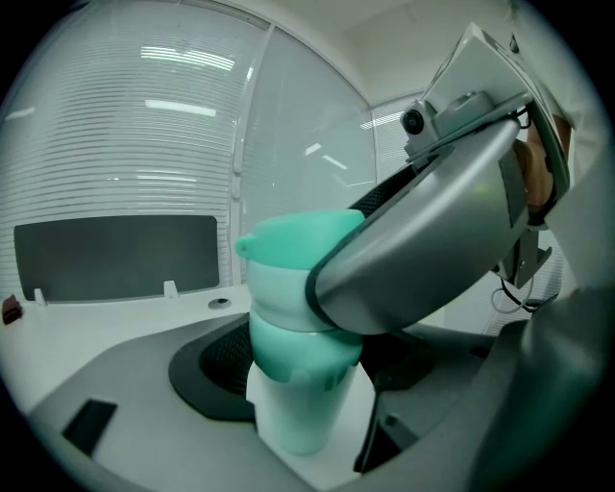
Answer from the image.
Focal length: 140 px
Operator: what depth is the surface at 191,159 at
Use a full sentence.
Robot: The camera is separated from the surface at 191,159 by 37.3 centimetres.
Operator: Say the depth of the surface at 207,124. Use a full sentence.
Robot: Along the camera's viewing axis, the surface at 207,124 is 37.8 centimetres out.
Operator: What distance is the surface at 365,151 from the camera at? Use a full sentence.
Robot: The surface at 365,151 sits 114.2 centimetres from the camera.
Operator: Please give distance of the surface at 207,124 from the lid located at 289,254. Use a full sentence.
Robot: The lid located at 289,254 lies at a distance from the surface at 207,124 of about 65.4 centimetres.
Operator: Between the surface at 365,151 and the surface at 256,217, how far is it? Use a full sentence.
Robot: Measured point to point, the surface at 256,217 and the surface at 365,151 are 119.2 centimetres apart.
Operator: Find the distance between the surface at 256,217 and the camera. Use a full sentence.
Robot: From the lens, the surface at 256,217 is about 56.3 centimetres away.
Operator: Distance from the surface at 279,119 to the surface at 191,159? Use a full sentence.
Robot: A straight line from the surface at 191,159 to the surface at 279,119 would be 44.6 centimetres long.
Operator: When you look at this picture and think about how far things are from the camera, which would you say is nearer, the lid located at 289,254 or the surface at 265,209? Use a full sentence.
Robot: Measured from the camera, the closer of the lid located at 289,254 and the surface at 265,209 is the lid located at 289,254.
